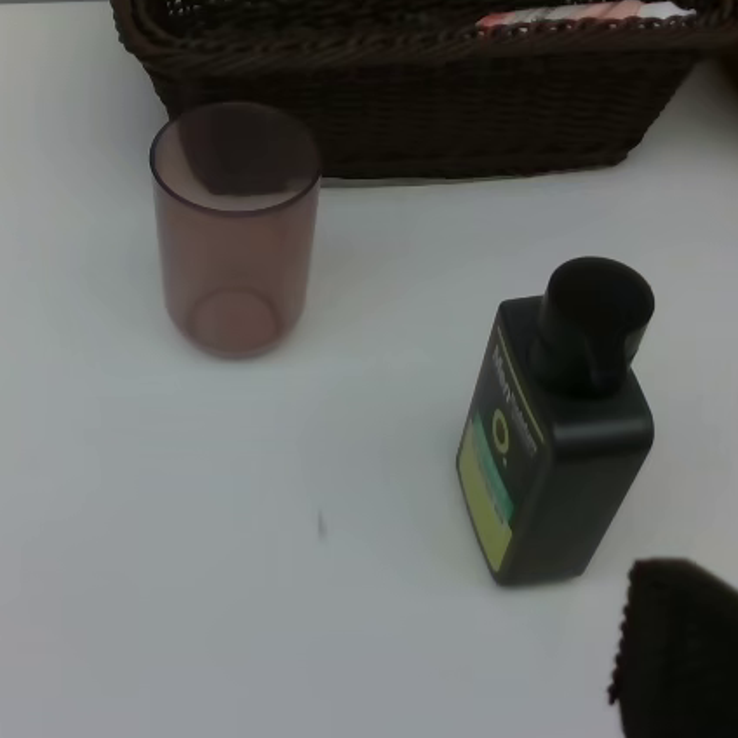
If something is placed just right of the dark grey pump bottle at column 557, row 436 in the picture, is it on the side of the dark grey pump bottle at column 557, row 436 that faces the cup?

no

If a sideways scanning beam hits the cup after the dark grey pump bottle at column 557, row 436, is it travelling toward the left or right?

left

